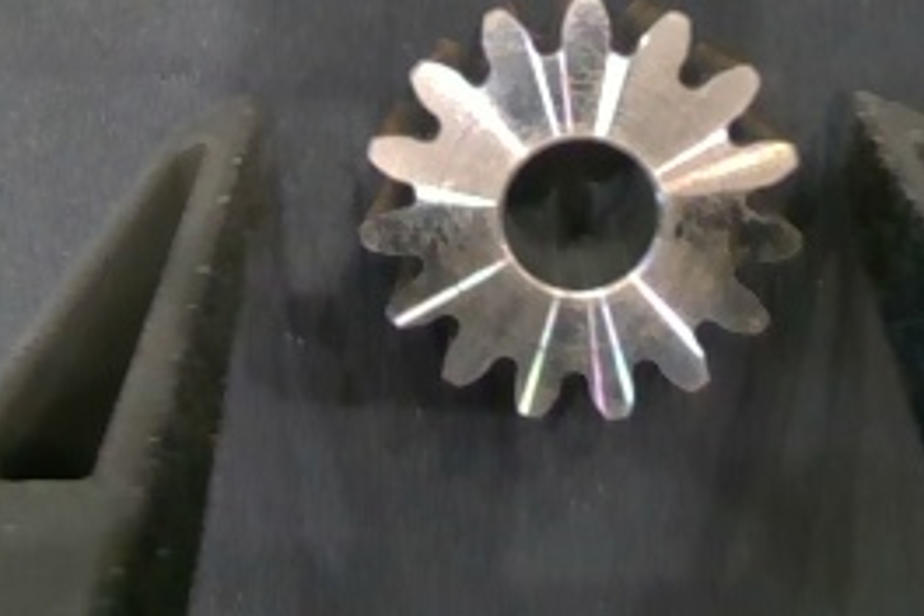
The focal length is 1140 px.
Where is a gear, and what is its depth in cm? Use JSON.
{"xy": [582, 229], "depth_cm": 12.2}
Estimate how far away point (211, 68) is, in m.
0.132
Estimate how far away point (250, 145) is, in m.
0.113
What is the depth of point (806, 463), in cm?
13.9
